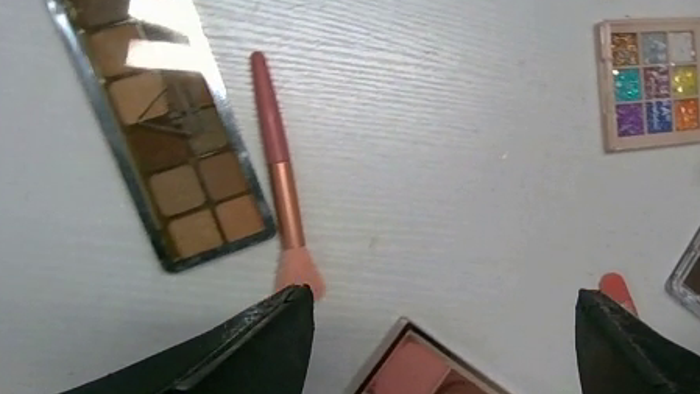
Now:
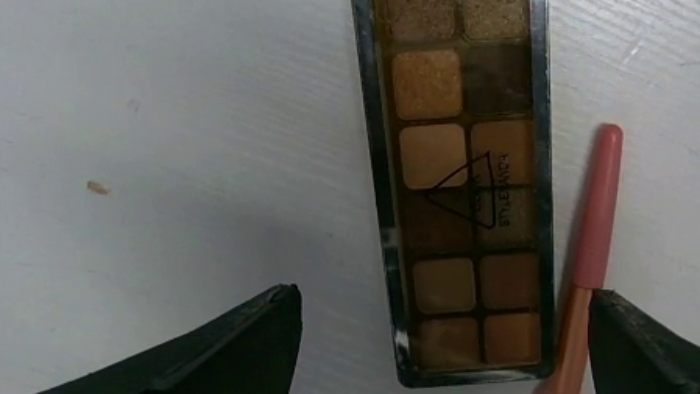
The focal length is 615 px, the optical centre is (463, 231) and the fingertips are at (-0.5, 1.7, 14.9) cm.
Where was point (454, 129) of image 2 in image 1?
[148, 74]
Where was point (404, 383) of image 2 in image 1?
[170, 271]
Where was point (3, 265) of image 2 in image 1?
out of view
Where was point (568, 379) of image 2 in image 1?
[294, 234]
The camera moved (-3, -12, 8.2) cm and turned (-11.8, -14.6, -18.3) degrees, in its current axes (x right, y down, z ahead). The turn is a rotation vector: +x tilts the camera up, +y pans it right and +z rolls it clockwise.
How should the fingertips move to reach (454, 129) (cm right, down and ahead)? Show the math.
In image 1: (148, 74)
Lens distortion: small
Without the rotation = (148, 74) rotated by (11.8, 14.6, 18.3) degrees = (389, -119)
Parallax in y = -119 - 129 = -248 px
Pixels from centre = -119 - 231 = -350 px
Depth = (focal length * move down - pixels from centre * move ahead) / parallax = (615 * (-12) - (-350) * 8.2) / (-248) = (-7380 - (-2870)) / (-248) = -4510 / (-248) = 18.2 cm
Right of the camera = (x - centre x) * depth / focal length = (454 - 463) * 18.2 / 615 = -0.3 cm
Down from the camera = (y - centre y) * depth / focal length = (129 - 231) * 18.2 / 615 = -3.0 cm
From the fingertips = (right, down, depth) - fingertips = (-0.3, -3.0, 18.2) - (-0.5, 1.7, 14.9) = (0.2, -4.7, 3.3) cm
Would the fingertips close on that exact spot? no
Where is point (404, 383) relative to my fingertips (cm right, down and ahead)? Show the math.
In image 1: (170, 271)
Lens distortion: small
Without the rotation = (170, 271) rotated by (11.8, 14.6, 18.3) degrees = (361, 82)
Parallax in y = 82 - 383 = -301 px
Pixels from centre = 82 - 231 = -149 px
Depth = (focal length * move down - pixels from centre * move ahead) / parallax = (615 * (-12) - (-149) * 8.2) / (-301) = (-7380 - (-1221.8)) / (-301) = -6158.2 / (-301) = 20.5 cm
Right of the camera = (x - centre x) * depth / focal length = (404 - 463) * 20.5 / 615 = -2.0 cm
Down from the camera = (y - centre y) * depth / focal length = (383 - 231) * 20.5 / 615 = 5.1 cm
From the fingertips = (right, down, depth) - fingertips = (-2.0, 5.1, 20.5) - (-0.5, 1.7, 14.9) = (-1.5, 3.4, 5.6) cm
Would the fingertips close on that exact spot? no
